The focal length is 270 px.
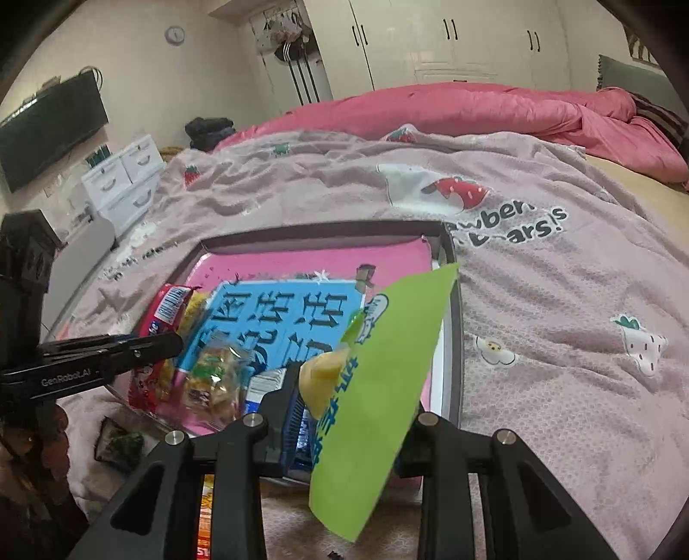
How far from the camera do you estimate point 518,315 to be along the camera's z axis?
0.170 metres

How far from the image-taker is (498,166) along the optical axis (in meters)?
0.306

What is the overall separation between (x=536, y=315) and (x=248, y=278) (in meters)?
0.279

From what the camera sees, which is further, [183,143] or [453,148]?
[183,143]

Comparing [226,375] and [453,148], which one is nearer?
[226,375]

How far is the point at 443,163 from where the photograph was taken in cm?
32.8

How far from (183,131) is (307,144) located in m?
1.960

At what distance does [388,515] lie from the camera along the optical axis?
0.346 ft

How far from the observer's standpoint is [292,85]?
232.7 cm

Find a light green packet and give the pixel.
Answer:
(378,387)

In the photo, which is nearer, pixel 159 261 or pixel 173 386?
pixel 173 386

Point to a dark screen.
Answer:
[47,124]

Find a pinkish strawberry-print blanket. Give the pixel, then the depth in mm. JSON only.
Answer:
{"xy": [538, 302], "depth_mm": 167}

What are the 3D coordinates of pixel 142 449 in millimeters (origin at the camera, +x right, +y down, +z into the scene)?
(-176, 131, 155)

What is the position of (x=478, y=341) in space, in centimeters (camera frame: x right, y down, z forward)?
(9.6, 2.8, 16.6)

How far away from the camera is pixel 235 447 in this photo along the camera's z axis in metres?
0.064

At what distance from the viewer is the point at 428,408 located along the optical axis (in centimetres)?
14.5

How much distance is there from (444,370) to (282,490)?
0.128 meters

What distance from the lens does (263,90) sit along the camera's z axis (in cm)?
239.5

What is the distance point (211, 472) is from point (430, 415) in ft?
0.244

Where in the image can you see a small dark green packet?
[120,443]

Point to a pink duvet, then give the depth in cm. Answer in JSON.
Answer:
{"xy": [451, 108], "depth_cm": 46.4}
